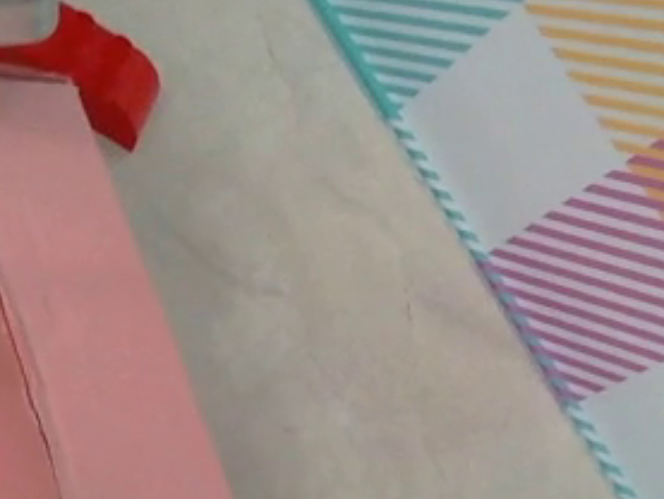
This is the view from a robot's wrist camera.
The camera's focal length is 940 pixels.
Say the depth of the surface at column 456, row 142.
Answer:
48.0 centimetres
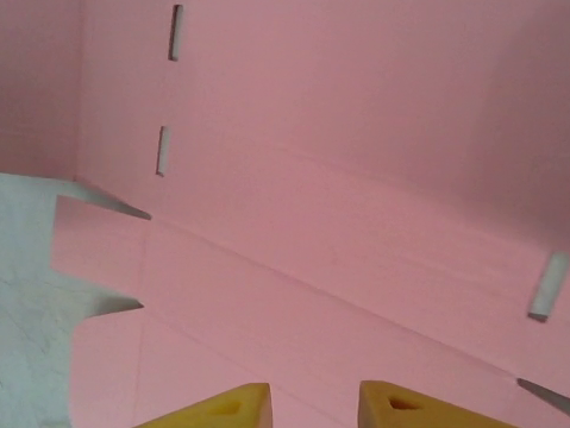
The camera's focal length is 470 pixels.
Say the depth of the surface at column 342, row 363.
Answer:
15.8 centimetres
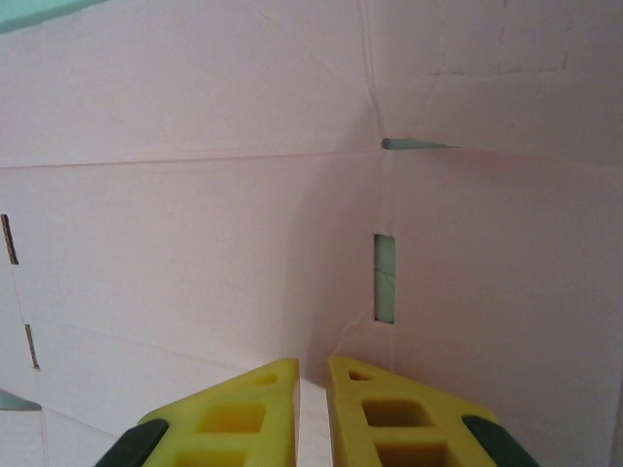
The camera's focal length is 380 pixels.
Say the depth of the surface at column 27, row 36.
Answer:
11.9 centimetres
